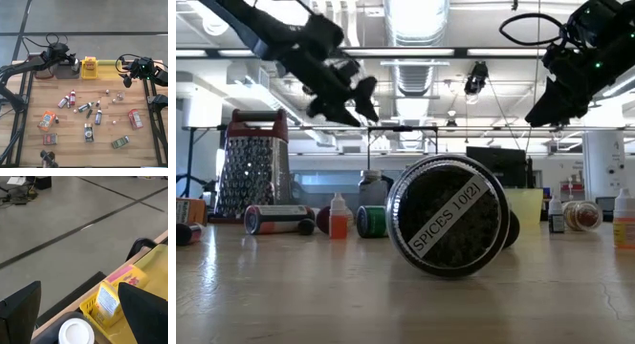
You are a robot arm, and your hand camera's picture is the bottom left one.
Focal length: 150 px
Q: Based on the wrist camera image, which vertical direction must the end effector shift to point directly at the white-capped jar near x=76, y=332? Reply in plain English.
The answer is down.
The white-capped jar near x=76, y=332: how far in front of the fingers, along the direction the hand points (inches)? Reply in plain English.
2.0 inches from the fingertips.
